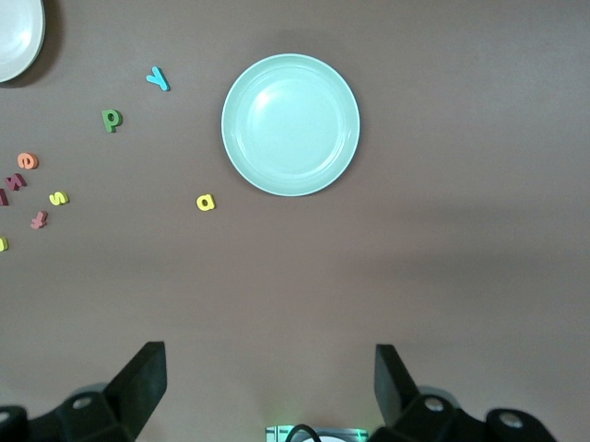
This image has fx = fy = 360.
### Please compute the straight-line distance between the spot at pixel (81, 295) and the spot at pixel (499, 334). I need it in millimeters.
731 mm.

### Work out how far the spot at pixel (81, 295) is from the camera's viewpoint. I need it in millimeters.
626 mm.

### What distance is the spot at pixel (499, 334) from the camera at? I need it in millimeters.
607 mm.

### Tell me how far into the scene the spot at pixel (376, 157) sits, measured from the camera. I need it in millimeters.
541 mm.

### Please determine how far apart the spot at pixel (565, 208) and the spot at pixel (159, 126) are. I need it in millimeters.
638 mm.

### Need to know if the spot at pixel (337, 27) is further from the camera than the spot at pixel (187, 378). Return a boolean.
False

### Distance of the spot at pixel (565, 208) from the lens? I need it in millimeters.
547 mm.

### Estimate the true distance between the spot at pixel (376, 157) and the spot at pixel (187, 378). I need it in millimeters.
520 mm.

